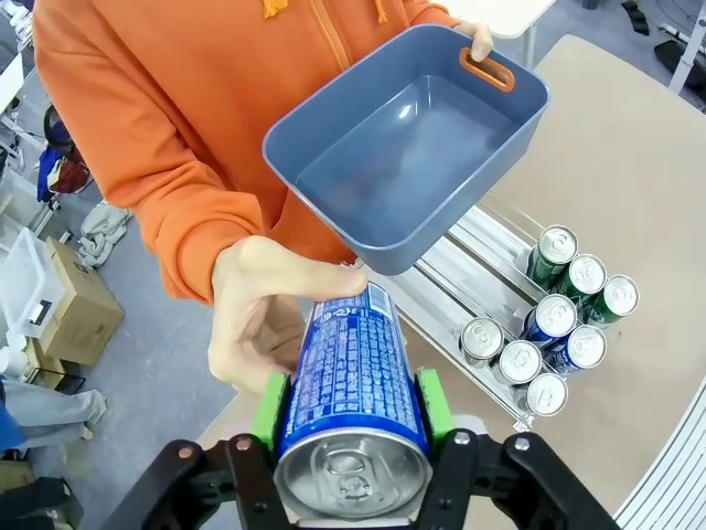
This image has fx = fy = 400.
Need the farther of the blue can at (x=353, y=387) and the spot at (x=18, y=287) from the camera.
The spot at (x=18, y=287).
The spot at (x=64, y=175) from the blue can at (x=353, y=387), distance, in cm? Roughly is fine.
237 centimetres.
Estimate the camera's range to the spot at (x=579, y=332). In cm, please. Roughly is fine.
41 centimetres.
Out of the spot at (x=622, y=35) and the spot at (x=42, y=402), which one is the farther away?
The spot at (x=622, y=35).
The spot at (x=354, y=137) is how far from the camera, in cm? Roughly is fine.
48 centimetres.
